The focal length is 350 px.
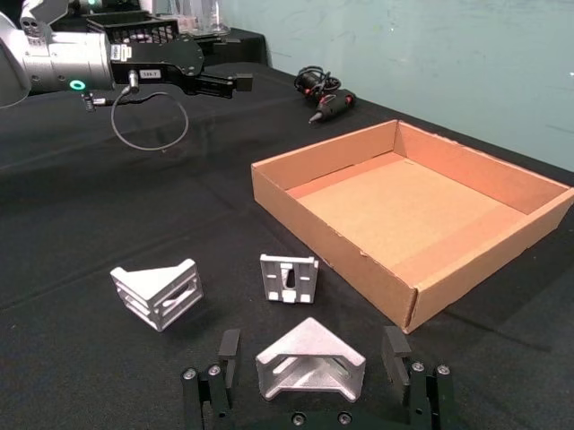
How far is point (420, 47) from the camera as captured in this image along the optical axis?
0.81 m

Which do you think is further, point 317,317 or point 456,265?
point 317,317

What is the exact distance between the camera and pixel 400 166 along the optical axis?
1.362 feet

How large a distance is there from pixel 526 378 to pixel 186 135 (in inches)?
18.16

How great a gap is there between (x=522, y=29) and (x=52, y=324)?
2.657 ft

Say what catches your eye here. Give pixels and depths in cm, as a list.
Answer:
- box [403,202]: 35.3 cm

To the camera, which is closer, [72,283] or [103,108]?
[72,283]

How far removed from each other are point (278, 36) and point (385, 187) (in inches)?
42.49

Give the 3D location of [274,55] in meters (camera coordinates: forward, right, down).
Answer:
(1.314, -0.042, -0.601)

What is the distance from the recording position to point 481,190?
36.5 centimetres

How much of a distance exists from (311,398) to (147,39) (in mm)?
1163

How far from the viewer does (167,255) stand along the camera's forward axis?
296 mm

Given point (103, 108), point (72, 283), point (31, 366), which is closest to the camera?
point (31, 366)

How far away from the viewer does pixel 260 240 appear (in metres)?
0.31

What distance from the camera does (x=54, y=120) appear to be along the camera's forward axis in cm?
56.0

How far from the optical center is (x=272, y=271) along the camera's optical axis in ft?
0.77

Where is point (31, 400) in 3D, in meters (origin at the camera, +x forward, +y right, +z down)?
(0.198, -0.143, 0.105)

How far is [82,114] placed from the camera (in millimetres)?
581
